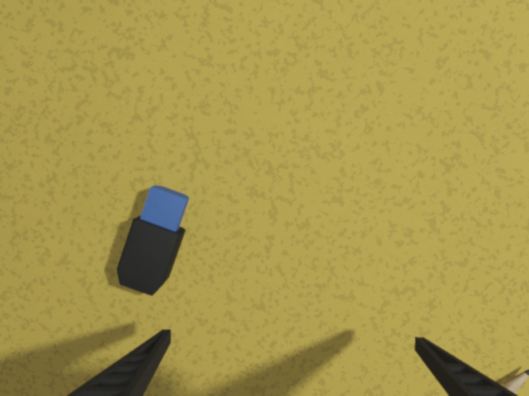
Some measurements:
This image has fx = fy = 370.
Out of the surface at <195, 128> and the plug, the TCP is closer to the plug.
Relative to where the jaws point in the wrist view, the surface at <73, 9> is 12.4 centimeters up.
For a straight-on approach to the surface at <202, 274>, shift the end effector 3.7 centimeters to the left and 1.6 centimeters up.
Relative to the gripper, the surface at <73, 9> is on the left.
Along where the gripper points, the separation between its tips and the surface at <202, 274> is 2.6 centimeters.
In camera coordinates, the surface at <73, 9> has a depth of 14.6 centimeters.
